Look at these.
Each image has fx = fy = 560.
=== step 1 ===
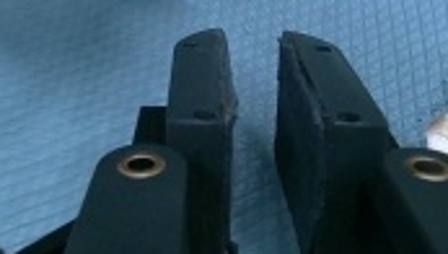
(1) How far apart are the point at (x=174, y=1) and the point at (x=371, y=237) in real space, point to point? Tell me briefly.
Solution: Roughly 8.4 cm.
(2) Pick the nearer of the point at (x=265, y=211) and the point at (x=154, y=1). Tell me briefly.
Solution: Closer: the point at (x=265, y=211)
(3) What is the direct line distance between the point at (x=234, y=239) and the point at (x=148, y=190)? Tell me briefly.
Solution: Somewhere around 4.8 cm.
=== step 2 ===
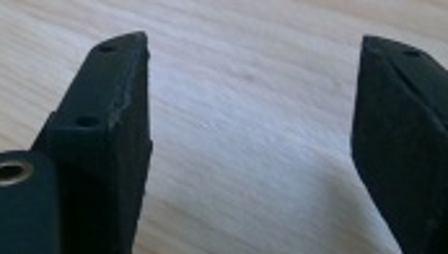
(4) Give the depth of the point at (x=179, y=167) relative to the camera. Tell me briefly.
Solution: Depth: 12.2 cm.
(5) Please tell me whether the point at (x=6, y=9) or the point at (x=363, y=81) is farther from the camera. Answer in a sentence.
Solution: The point at (x=6, y=9) is farther.
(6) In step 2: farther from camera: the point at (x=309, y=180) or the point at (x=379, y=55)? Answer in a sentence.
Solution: The more distant is the point at (x=309, y=180).
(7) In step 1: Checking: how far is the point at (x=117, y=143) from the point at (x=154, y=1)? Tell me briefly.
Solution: Looks like 3.8 cm.
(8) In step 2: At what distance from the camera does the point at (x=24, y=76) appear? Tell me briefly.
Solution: 13.4 cm, roughly.
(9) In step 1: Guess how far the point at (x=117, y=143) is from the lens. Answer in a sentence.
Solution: The depth is 12.2 cm.
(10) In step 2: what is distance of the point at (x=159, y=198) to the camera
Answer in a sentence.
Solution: I'd say 11.9 cm.
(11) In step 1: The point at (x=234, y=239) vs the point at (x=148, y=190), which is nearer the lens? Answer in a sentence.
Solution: The nearer one is the point at (x=148, y=190).
